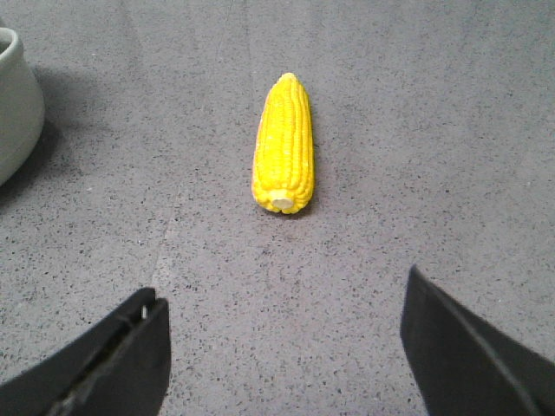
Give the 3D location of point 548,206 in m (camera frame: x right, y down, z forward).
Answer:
(0.231, 0.007, 0.363)

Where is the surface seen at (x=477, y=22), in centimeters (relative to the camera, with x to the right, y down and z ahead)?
(27.3, -23.6, 58.1)

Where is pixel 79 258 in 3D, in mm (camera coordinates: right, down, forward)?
(-152, 47, 336)

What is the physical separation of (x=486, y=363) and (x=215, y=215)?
0.302m

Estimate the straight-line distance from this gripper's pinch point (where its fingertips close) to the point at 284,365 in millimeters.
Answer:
178

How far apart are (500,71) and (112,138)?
441 mm

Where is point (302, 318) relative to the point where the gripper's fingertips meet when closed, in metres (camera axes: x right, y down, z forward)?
(0.016, 0.052, 0.182)

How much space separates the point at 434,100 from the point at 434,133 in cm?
5.7

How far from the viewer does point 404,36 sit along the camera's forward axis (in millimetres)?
559

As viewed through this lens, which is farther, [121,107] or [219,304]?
[121,107]

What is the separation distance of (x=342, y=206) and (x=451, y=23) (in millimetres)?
369

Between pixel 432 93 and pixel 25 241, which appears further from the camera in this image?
pixel 432 93

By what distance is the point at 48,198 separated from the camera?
378 mm

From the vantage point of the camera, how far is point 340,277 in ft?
1.050

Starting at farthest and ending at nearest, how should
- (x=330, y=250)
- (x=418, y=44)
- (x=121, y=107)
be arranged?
(x=418, y=44), (x=121, y=107), (x=330, y=250)

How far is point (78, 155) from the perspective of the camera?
41.5 centimetres

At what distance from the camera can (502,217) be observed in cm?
35.6

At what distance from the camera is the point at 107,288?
317mm

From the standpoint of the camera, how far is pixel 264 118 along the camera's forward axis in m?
0.390

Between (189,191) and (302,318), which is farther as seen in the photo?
(189,191)

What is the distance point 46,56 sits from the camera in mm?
539

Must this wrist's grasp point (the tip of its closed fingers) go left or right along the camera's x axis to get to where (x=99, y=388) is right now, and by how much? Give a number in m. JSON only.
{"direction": "left", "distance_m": 0.035}

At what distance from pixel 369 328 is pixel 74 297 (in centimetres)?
21.2

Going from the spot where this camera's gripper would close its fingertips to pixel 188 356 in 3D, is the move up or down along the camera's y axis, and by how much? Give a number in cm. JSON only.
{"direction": "down", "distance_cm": 7.2}

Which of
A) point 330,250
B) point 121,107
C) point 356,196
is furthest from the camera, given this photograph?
point 121,107

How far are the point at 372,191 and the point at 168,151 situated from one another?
0.199 m

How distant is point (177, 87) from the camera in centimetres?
49.0
